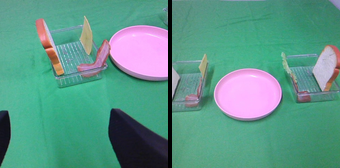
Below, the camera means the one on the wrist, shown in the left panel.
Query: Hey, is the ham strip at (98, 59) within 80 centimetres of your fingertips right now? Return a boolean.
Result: True
